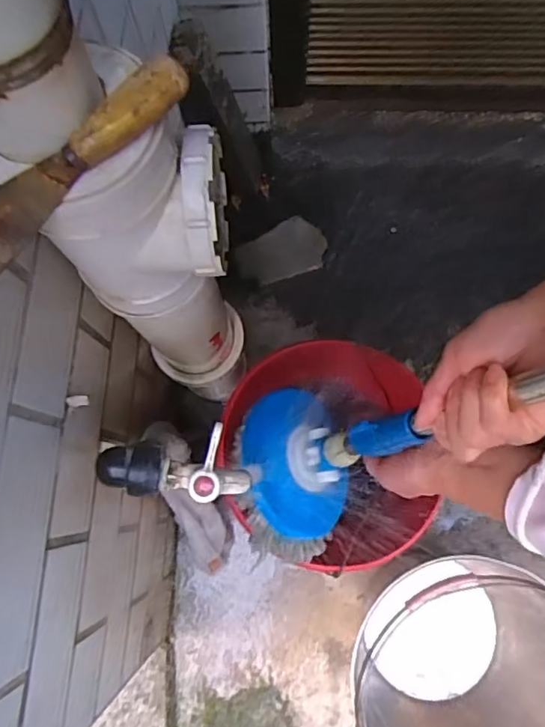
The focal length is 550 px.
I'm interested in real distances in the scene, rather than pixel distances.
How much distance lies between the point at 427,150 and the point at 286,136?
0.325m

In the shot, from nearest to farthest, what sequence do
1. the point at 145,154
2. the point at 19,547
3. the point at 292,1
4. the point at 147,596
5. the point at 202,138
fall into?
the point at 145,154, the point at 202,138, the point at 19,547, the point at 147,596, the point at 292,1

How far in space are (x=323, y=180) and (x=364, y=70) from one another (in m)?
0.250

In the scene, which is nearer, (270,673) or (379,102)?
(270,673)

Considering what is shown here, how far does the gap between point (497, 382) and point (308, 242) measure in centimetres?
87.2

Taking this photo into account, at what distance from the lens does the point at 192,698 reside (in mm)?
1078

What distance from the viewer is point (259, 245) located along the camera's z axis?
1.119m

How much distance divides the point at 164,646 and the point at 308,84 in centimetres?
118.1

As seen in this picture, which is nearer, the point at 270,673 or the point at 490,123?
the point at 270,673

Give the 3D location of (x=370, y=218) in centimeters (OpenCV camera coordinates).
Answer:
(22.0, -32.5, 121.6)

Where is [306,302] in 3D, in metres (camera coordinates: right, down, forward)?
(0.073, -0.136, 1.188)

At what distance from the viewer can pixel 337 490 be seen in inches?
24.32

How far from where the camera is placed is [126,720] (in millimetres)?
1051

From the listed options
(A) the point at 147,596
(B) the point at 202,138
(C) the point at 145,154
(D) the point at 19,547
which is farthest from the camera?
(A) the point at 147,596

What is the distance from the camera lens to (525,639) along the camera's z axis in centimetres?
90.7

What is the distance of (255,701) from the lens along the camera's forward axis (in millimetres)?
1082

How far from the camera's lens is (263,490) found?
0.584 m

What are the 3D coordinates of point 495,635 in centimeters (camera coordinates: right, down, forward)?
(41.1, 49.5, 107.8)

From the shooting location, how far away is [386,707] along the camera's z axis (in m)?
1.020

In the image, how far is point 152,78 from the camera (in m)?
0.285

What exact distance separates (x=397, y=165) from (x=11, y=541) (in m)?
1.097

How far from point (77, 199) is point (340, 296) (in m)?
0.923
